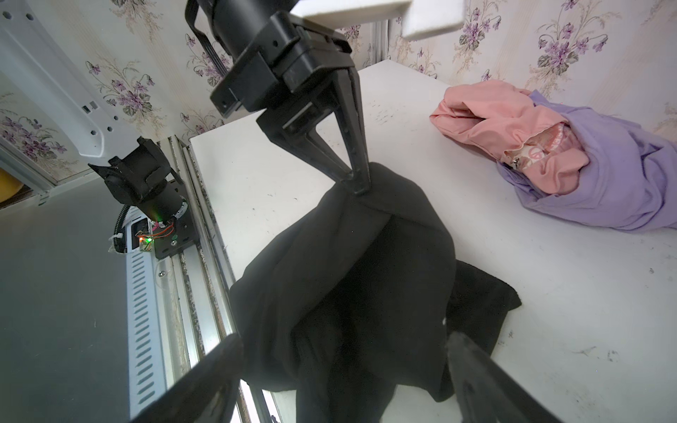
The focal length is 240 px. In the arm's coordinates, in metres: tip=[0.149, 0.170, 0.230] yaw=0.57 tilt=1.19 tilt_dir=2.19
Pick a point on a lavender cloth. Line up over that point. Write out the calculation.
Lavender cloth: pixel (624, 197)
Going straight down, the gripper lands at: (361, 395)
Offset right in the image ~ 0.366 m
Offset up in the image ~ 0.195 m
Image right, in the arm's axes = (cos(yaw), sin(yaw)) = (cos(0.57), sin(0.57)) = (0.842, 0.540)
Image up, in the arm's axes = (-sin(yaw), cos(yaw)) = (-0.540, 0.842)
Move = offset right * image right + offset up * image up = 0.366 * (0.842, 0.540) + 0.195 * (-0.540, 0.842) = (0.203, 0.362) m
New position = tip + move = (0.149, 0.170) + (0.203, 0.362) = (0.352, 0.532) m
Distance to move = sqrt(0.203**2 + 0.362**2) = 0.415 m
Lined up already (within 0.02 m)? 0.415 >= 0.02, so no
